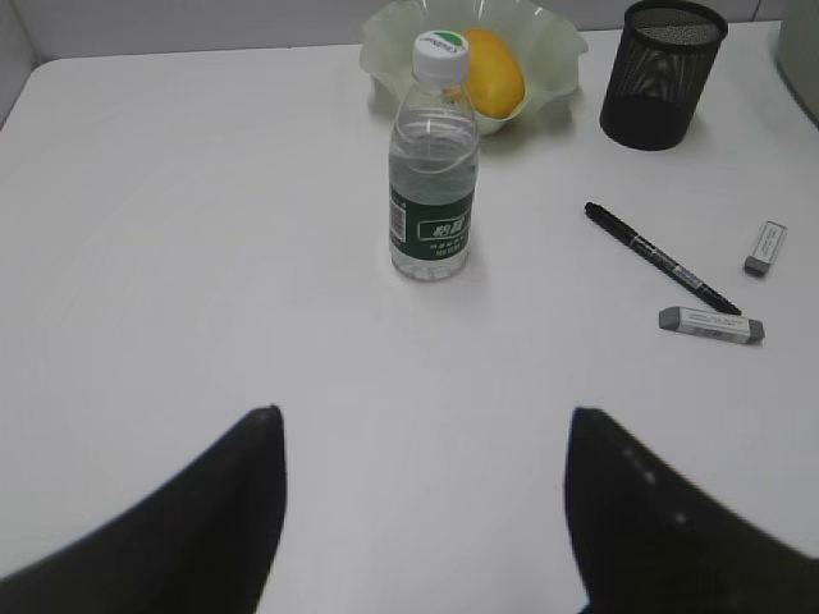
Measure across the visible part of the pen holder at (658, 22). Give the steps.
Real size ≈ 7.4 cm
Edges: (615, 59), (702, 88)
Size in the image = √((702 − 615)² + (88 − 59)²) = 92 px
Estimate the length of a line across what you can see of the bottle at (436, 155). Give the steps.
Real size ≈ 5.5 cm
Edges: (389, 155), (477, 155)
Size in the image = 477 − 389 = 88 px
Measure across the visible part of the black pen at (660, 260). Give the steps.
Real size ≈ 13.4 cm
Edges: (587, 205), (732, 314)
Size in the image = √((732 − 587)² + (314 − 205)²) = 181 px
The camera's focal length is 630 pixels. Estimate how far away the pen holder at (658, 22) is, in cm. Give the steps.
Depth = focal length × real size / size in the image = 630 × 7.4 / 92 = 50.7 cm
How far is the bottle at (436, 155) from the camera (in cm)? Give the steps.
Depth = focal length × real size / size in the image = 630 × 5.5 / 88 = 39.4 cm
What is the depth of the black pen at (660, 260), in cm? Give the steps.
Depth = focal length × real size / size in the image = 630 × 13.4 / 181 = 46.6 cm
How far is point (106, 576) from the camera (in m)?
0.07
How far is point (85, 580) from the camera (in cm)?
6.6
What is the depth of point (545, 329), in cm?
43.6
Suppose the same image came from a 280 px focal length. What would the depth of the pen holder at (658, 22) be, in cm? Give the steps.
Depth = focal length × real size / size in the image = 280 × 7.4 / 92 = 22.5 cm
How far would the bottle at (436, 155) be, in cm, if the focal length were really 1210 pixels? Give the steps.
Depth = focal length × real size / size in the image = 1210 × 5.5 / 88 = 75.6 cm
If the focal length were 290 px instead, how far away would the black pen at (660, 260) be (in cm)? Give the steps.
Depth = focal length × real size / size in the image = 290 × 13.4 / 181 = 21.5 cm
